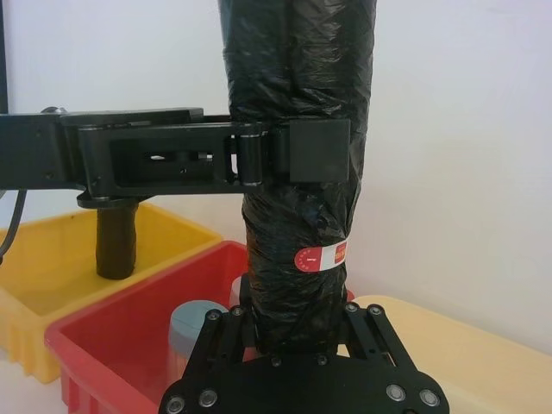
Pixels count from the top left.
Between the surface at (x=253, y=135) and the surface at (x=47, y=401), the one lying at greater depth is the surface at (x=47, y=401).
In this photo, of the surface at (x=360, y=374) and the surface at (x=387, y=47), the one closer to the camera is the surface at (x=360, y=374).
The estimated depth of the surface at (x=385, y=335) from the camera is 13.8 centimetres.
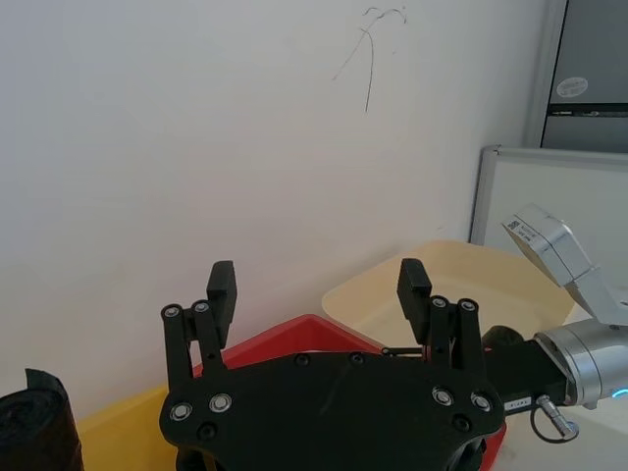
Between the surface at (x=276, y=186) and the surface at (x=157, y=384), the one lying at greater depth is the surface at (x=276, y=186).
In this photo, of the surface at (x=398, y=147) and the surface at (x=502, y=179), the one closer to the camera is the surface at (x=398, y=147).
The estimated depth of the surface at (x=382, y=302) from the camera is 66.4 centimetres.
